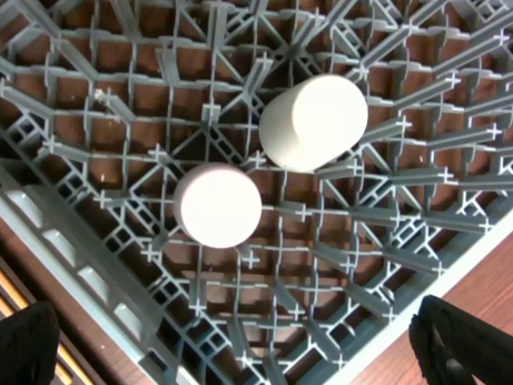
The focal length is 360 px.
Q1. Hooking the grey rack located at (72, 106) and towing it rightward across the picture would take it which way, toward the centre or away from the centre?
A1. Toward the centre.

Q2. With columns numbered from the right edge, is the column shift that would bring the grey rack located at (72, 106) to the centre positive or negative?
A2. Negative.

